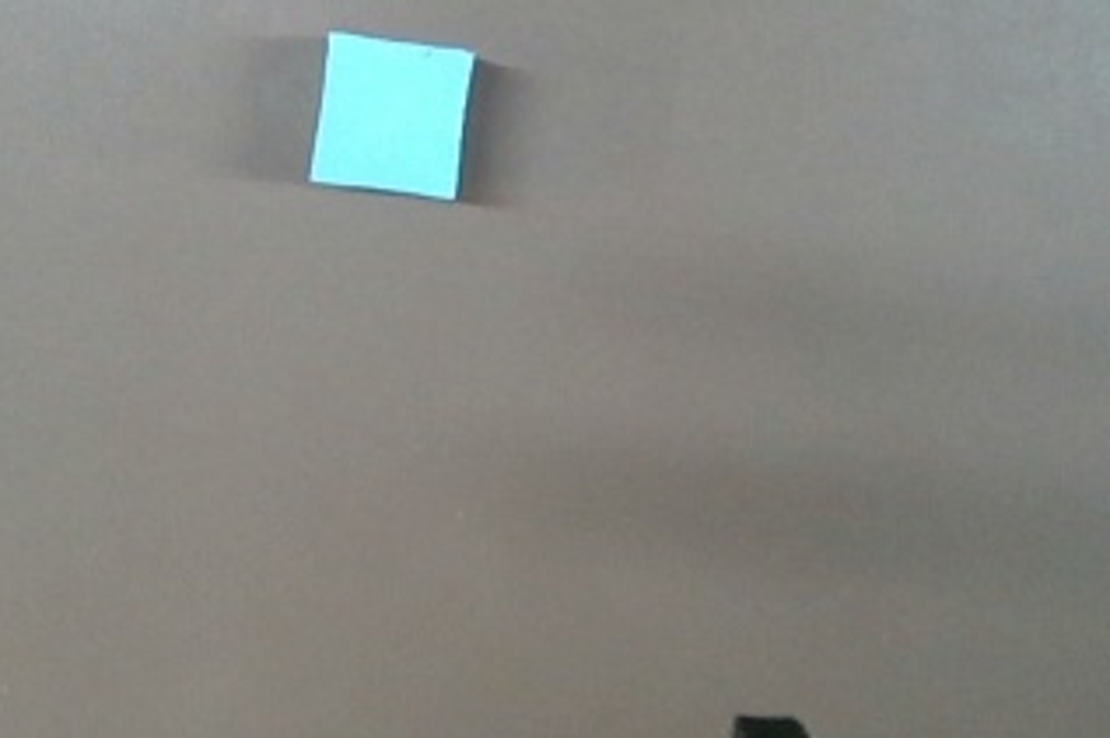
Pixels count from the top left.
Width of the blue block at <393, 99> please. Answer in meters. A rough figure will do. I'd say 0.06 meters.
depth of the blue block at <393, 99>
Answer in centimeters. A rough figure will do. Looks like 54 centimeters.
